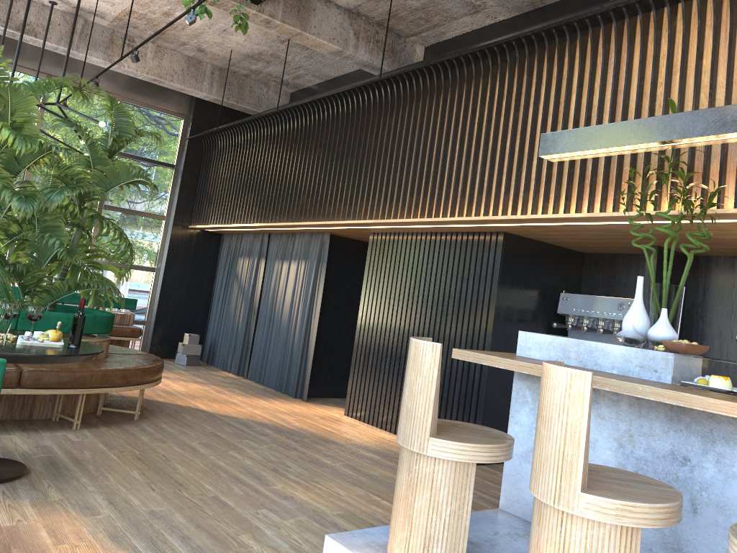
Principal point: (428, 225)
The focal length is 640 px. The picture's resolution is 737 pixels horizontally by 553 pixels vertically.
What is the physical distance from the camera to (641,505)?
2.13m

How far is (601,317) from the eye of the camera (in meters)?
5.61

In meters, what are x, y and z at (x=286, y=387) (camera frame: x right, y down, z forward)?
(-1.76, 2.01, 7.90)

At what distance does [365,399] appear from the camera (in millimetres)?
6745

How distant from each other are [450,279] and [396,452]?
163 centimetres

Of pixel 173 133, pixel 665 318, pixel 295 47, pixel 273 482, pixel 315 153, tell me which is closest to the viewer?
pixel 665 318

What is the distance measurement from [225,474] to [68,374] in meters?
1.54

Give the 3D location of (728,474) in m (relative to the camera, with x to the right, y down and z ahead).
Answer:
(1.35, 1.13, 2.89)

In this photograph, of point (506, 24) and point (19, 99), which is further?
point (506, 24)

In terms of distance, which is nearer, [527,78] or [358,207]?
[527,78]

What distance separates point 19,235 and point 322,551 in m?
4.20

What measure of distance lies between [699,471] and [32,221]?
5558mm

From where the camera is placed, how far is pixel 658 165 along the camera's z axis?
4.10 m

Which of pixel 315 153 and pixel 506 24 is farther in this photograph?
pixel 315 153

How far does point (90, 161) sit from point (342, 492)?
13.7 feet

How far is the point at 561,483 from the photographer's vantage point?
7.27 feet

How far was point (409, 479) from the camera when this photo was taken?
9.29 feet

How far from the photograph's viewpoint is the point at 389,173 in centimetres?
634

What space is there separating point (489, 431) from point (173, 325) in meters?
7.95

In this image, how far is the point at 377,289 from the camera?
6.94 meters

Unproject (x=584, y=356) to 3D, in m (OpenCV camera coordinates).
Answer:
(0.87, 0.73, 3.56)

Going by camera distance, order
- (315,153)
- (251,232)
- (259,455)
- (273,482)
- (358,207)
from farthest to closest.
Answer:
(251,232)
(315,153)
(358,207)
(259,455)
(273,482)

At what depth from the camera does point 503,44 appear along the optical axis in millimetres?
5234
